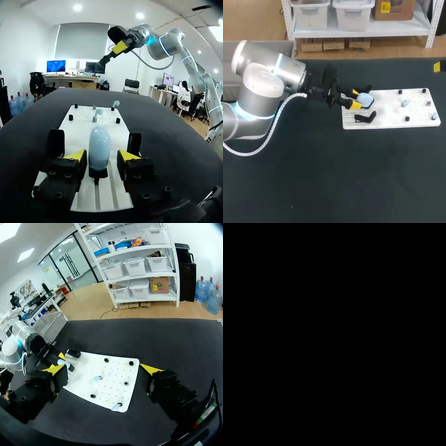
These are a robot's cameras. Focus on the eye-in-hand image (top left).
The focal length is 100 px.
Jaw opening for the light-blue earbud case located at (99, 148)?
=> About 2.1 centimetres.
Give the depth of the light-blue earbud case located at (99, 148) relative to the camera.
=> 8.9 centimetres or so.
